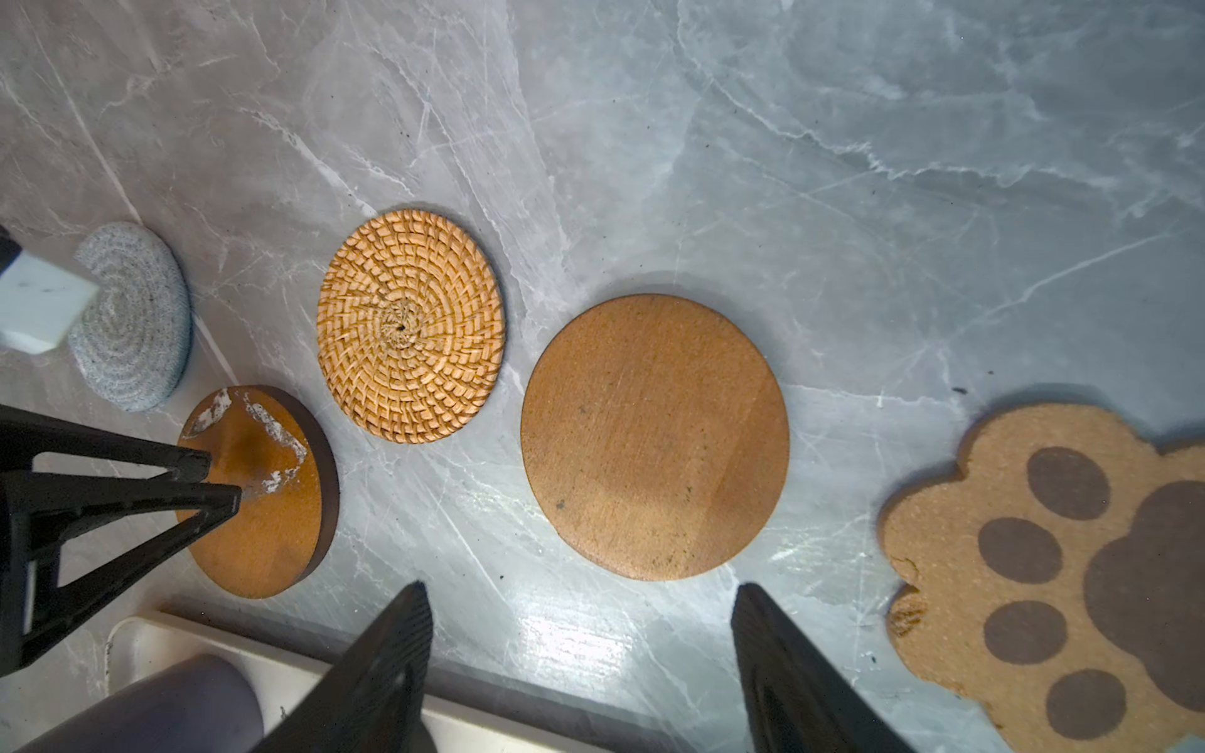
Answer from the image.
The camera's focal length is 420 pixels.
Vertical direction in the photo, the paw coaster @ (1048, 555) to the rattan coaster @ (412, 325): up.
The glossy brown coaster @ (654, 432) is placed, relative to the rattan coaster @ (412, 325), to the right in this shot.
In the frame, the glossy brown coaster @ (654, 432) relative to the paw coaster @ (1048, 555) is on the left.
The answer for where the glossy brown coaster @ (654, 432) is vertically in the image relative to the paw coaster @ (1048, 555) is up.
